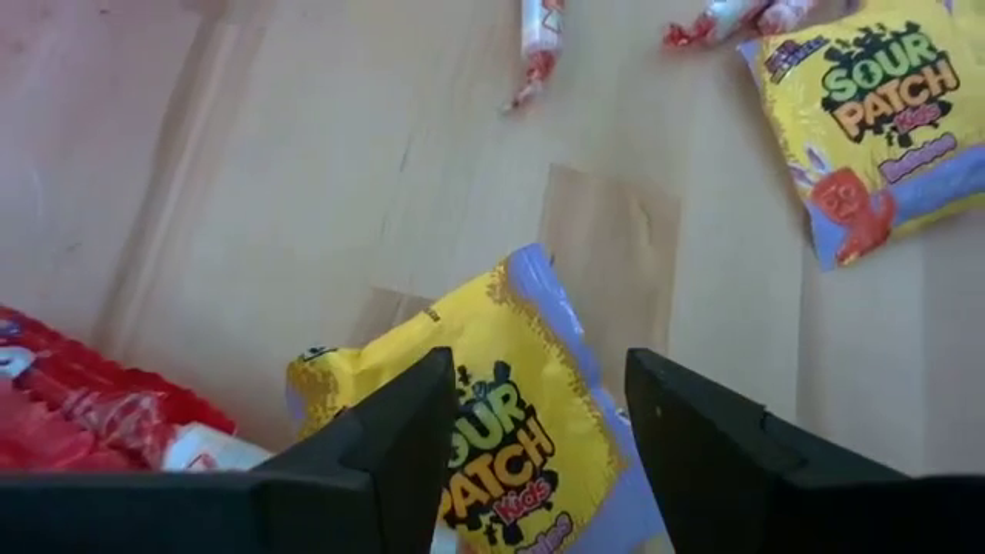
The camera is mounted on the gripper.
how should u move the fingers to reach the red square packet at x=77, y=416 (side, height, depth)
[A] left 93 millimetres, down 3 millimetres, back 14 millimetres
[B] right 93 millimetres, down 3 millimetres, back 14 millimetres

A

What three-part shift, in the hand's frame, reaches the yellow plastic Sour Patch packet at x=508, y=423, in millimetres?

Left 7 millimetres, down 15 millimetres, forward 1 millimetre.

